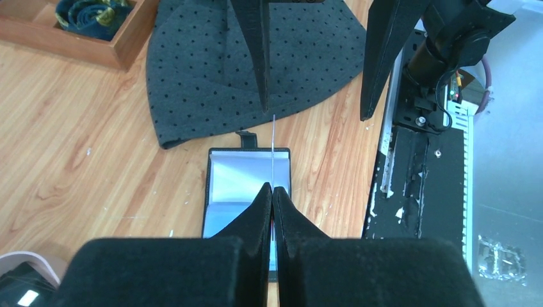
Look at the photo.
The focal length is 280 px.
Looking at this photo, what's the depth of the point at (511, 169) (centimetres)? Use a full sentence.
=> In camera coordinates, the point at (511, 169) has a depth of 38.1 cm.
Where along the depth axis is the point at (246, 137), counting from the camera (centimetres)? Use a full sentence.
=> In camera coordinates, the point at (246, 137) has a depth of 35.8 cm.
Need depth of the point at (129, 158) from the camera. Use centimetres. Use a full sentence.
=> In this image, the depth of the point at (129, 158) is roughly 34.5 cm.
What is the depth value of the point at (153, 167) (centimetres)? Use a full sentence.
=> The point at (153, 167) has a depth from the camera of 34.3 cm.
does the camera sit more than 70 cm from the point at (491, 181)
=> nope
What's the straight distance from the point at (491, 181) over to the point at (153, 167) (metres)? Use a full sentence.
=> Taking depth into account, the point at (491, 181) and the point at (153, 167) are 0.445 m apart.
